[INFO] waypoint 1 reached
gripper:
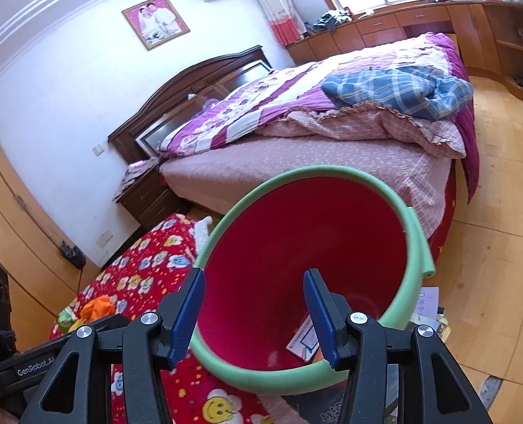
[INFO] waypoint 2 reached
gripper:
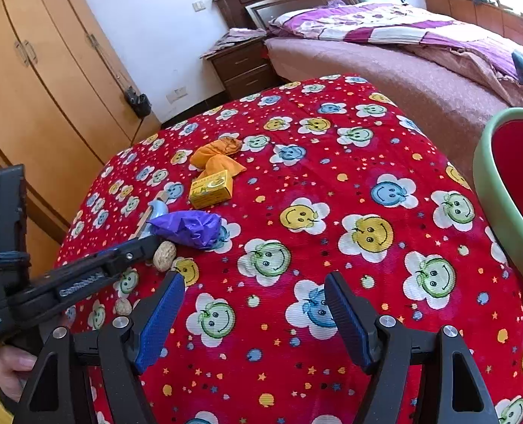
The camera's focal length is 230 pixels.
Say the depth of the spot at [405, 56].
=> ~58 centimetres
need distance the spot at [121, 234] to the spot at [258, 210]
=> ~18 centimetres
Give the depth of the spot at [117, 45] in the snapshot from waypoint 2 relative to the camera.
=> ~127 centimetres
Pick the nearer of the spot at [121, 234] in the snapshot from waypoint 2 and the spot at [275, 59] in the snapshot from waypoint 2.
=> the spot at [121, 234] in the snapshot from waypoint 2
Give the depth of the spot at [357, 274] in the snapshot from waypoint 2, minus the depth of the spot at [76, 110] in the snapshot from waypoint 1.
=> -134 centimetres
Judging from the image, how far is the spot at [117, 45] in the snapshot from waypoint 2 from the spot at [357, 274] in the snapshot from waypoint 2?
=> ~218 centimetres
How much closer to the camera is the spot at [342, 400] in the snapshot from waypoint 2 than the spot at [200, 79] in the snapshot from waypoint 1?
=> 203 centimetres
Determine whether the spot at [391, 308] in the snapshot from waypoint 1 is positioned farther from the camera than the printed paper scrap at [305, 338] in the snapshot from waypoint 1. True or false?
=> false
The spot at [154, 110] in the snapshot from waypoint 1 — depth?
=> ~191 centimetres
